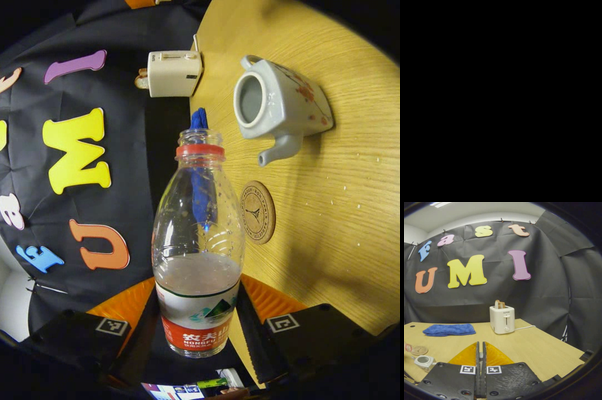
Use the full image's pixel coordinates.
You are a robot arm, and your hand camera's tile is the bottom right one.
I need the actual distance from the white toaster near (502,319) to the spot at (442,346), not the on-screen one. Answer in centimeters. 35.3 cm
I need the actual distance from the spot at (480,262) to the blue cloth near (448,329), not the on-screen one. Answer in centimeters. 66.1 cm
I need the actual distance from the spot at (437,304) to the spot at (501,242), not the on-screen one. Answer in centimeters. 91.4 cm
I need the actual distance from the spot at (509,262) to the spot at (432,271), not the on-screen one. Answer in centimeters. 77.9 cm
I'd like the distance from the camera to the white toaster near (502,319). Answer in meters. 0.466 m
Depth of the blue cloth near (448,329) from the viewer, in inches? 18.2 in
